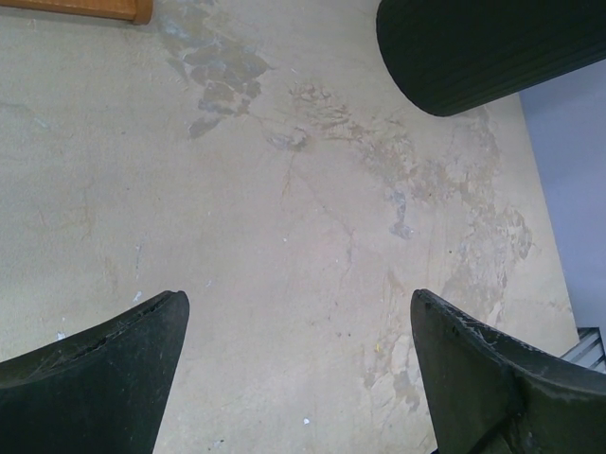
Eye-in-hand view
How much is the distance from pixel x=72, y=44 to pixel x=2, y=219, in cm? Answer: It comes to 14.1 cm.
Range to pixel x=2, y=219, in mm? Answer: Estimated at 272 mm.
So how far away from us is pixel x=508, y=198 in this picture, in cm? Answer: 60.1 cm, roughly.
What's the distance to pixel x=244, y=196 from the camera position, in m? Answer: 0.368 m from the camera.
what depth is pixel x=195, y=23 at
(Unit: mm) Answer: 371 mm, roughly.
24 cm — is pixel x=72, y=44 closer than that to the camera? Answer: no
